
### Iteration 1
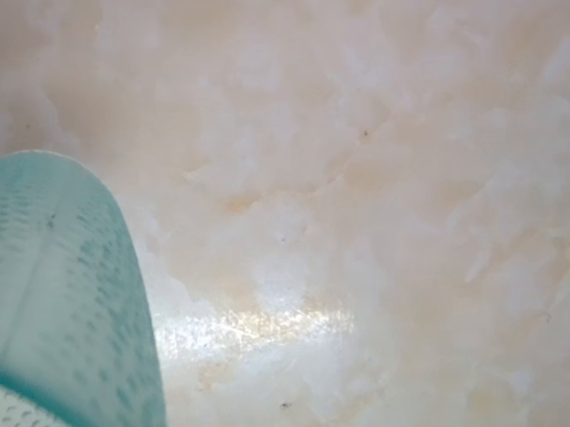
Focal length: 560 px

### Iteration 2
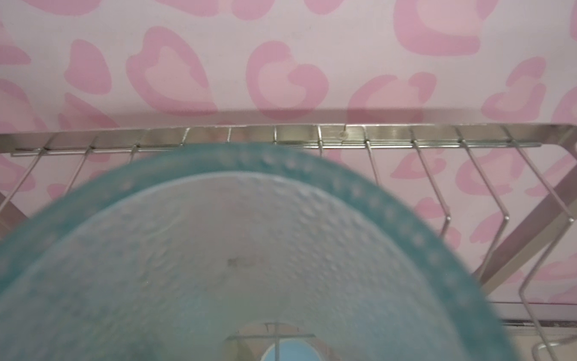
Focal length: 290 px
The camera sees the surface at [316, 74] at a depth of 7.9 in.
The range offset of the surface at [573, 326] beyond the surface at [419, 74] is 8.0 in.
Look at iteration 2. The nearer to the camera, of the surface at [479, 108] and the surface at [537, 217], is the surface at [537, 217].
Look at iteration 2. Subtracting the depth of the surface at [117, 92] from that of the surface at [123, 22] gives -1.3 in.
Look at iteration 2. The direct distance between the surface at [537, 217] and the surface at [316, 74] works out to 6.1 in.
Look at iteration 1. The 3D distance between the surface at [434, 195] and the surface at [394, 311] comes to 2.1 in.
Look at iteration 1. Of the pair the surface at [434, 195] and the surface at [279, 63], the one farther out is the surface at [434, 195].
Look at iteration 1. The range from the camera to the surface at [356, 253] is 10.7 in.
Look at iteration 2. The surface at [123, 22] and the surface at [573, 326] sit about 23.9 in from each other.
